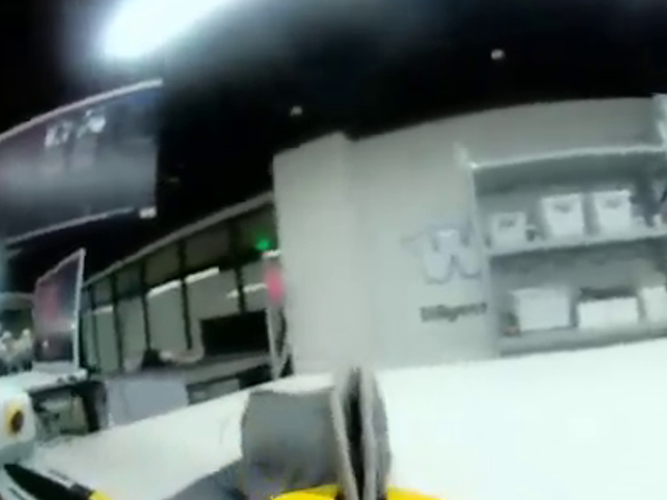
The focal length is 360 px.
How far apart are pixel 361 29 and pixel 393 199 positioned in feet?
4.640

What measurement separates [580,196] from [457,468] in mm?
2051

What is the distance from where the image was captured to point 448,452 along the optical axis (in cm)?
34.9

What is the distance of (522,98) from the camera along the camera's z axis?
2.581 meters

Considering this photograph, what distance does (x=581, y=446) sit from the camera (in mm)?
270

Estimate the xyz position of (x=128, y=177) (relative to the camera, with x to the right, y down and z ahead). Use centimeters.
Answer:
(-42.0, -17.0, 65.0)

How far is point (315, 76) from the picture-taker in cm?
256.7

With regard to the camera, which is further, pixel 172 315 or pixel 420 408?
pixel 172 315

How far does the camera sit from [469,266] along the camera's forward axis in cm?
259.2

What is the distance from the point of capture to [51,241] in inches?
24.32

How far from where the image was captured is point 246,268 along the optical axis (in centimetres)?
398.1

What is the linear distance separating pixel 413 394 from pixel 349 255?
214.0cm

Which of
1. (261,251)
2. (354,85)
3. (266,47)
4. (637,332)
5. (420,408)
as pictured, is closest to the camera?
(420,408)

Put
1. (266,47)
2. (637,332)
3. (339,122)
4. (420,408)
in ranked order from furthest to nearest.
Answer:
(339,122)
(266,47)
(637,332)
(420,408)

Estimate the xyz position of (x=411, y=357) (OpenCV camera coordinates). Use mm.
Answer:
(615, 831, 2658)

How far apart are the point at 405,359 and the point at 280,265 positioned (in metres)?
1.301

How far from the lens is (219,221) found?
4.227 meters

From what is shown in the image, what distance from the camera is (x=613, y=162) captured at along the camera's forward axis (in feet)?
6.079

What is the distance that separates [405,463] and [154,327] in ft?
16.307

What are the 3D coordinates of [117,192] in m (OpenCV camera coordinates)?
(-0.443, -0.140, 0.640)

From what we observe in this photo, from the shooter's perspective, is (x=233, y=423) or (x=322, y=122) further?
(x=322, y=122)

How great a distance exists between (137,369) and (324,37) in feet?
8.893

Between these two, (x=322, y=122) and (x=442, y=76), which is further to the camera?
(x=322, y=122)
